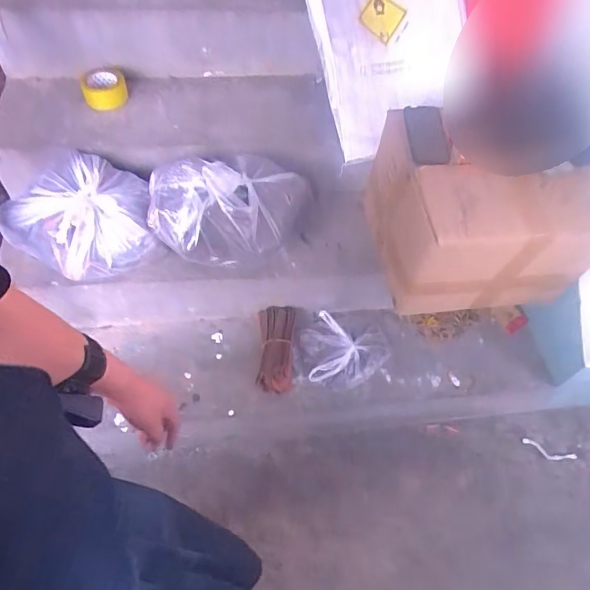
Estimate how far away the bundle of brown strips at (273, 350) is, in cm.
123.0
